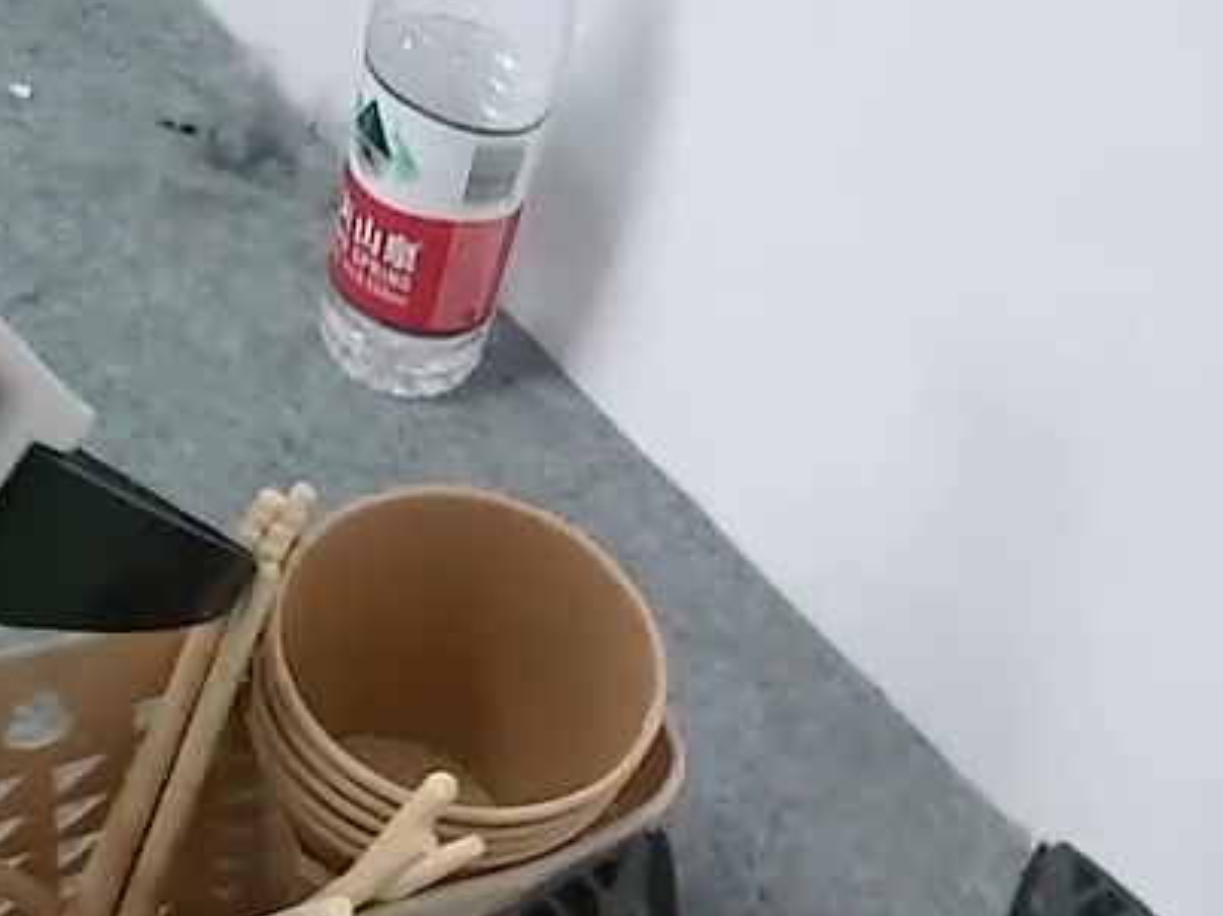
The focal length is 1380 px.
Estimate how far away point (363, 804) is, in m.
0.24
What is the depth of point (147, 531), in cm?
21.9
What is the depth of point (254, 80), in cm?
62.1
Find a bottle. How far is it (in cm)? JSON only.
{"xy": [436, 165], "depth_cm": 45.3}
